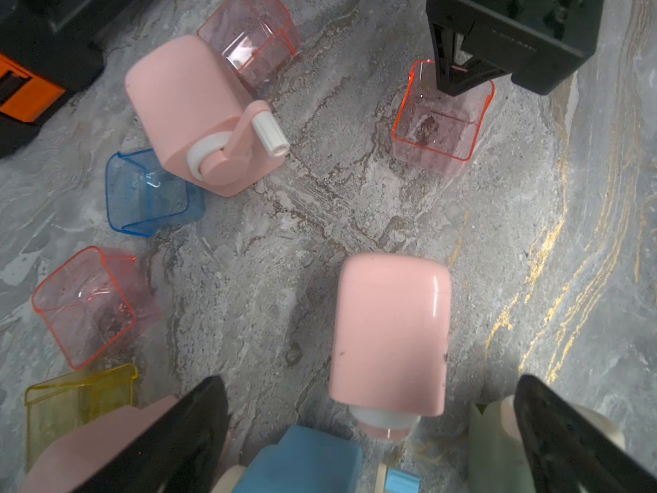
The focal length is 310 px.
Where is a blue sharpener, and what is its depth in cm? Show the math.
Position in the image: (300, 471)
Edge pixels: (228, 468), (359, 468)
Size in the image = 359 - 228 = 131 px
Actual size ~ 6.8 cm
Depth = focal length * actual size / size in the image = 310 * 6.8 / 131 = 16.1 cm
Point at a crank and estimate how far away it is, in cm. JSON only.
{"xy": [241, 136], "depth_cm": 16.3}
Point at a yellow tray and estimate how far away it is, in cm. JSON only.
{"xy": [77, 399], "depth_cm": 21.1}
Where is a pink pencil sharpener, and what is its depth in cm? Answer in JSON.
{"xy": [391, 332], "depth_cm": 13.9}
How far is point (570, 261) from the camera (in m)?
0.210
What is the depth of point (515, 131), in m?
0.229
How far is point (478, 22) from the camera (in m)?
0.126
